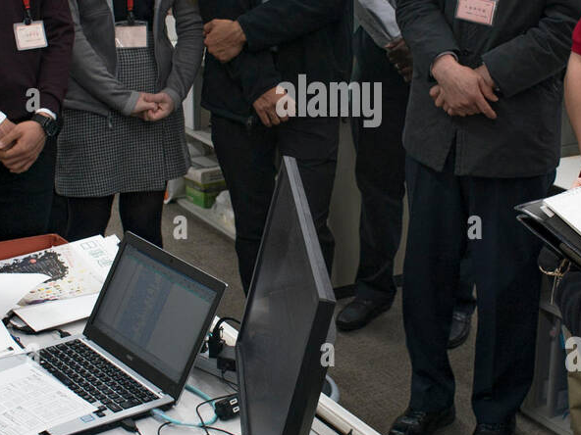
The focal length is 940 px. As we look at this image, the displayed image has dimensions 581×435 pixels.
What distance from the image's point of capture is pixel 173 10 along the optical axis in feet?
9.45

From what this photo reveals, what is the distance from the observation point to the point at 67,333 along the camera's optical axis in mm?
1753

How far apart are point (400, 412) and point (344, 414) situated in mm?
1359

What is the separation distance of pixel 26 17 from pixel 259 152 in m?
0.80

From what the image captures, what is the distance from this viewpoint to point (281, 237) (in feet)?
4.13

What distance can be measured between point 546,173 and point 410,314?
1.75 feet

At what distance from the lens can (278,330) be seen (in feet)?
3.72

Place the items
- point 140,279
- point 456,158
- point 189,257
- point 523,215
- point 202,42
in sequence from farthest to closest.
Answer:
point 189,257 > point 202,42 > point 456,158 > point 140,279 > point 523,215

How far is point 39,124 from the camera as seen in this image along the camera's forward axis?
2.40 meters

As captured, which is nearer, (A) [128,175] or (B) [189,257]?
(A) [128,175]

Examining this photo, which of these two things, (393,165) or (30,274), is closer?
(30,274)

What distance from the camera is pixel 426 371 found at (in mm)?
2581

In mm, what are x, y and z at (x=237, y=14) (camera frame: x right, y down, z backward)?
(-157, -599, -2737)

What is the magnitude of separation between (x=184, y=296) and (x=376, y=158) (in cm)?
179

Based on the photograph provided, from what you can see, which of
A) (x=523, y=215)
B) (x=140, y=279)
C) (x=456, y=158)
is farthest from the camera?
(x=456, y=158)

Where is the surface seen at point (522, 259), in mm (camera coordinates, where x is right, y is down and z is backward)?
(592, 105, -2385)

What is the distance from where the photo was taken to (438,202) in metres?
2.44

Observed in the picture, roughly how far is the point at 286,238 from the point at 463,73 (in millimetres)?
1204

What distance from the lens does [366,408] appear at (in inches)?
111

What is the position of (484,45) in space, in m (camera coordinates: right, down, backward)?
(0.48, -0.43, -2.31)

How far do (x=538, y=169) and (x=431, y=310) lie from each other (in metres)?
0.48

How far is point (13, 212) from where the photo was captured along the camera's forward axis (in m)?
2.48
